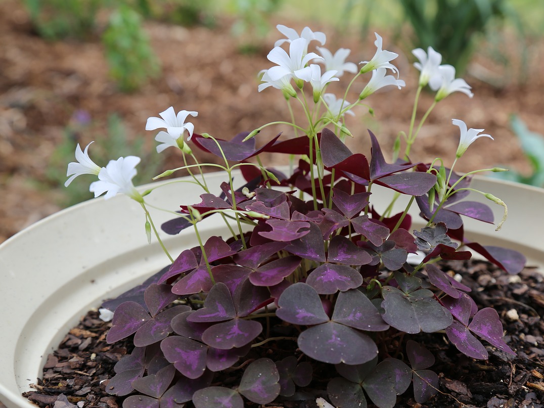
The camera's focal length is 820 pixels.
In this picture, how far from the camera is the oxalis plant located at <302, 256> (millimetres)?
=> 476
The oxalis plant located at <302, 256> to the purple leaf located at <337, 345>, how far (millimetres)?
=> 56
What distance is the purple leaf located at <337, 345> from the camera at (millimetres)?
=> 453
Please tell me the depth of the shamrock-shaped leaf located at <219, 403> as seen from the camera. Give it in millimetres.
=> 465
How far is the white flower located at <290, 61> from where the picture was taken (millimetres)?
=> 480
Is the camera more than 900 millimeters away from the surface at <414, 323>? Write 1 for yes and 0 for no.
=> 0
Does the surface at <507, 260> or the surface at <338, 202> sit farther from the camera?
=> surface at <507, 260>
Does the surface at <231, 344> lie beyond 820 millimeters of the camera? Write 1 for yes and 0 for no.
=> 0
